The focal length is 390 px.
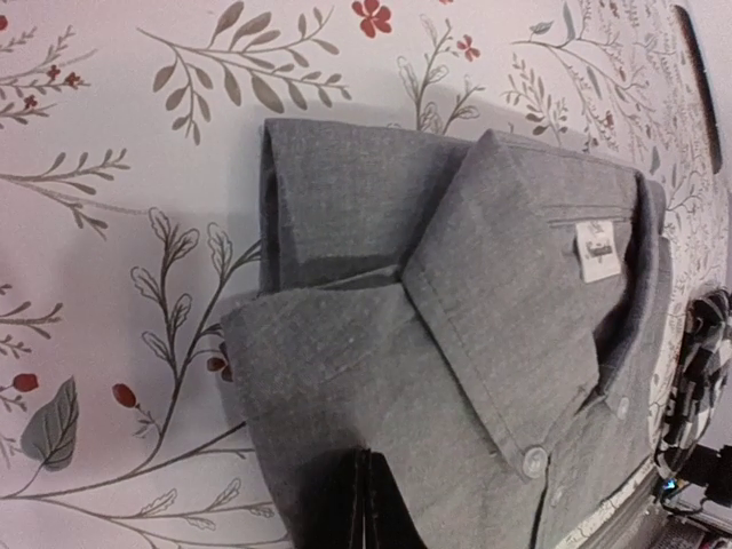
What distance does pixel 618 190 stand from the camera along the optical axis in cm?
14.9

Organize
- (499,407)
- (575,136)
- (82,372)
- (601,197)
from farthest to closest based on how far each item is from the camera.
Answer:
(575,136) → (601,197) → (499,407) → (82,372)

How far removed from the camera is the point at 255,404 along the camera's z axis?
88mm

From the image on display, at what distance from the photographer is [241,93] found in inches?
3.98

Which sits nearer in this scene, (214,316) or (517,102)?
(214,316)

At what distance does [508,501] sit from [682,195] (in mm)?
341

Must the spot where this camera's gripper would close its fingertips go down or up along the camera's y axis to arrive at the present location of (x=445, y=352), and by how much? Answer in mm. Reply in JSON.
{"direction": "up", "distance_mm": 28}

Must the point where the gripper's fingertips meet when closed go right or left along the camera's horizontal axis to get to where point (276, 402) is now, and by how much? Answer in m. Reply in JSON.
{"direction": "left", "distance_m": 0.021}

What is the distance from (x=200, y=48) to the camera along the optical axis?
0.093 metres

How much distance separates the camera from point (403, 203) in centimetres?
10.7

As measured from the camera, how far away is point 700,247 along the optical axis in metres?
0.345

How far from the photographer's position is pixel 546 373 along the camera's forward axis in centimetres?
12.0

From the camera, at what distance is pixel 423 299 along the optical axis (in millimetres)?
104

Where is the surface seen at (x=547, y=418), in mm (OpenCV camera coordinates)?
(68, 55, 127)

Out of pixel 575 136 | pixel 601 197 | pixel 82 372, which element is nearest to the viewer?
pixel 82 372

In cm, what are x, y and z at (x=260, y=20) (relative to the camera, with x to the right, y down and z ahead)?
(-3.1, -7.6, 10.0)

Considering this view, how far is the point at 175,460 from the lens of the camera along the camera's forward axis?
0.101m

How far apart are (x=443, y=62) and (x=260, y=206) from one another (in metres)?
0.090

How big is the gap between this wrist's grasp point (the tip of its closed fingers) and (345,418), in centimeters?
1.4

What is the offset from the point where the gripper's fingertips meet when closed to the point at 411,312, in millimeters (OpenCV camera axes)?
(13, -40, 11)

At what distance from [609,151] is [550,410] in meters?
0.168

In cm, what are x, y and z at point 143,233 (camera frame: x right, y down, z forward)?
(-5.8, -1.0, 9.3)

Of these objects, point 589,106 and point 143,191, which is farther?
point 589,106

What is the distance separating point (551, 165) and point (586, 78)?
120 millimetres

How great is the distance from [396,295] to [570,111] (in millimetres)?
157

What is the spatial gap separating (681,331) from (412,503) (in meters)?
0.391
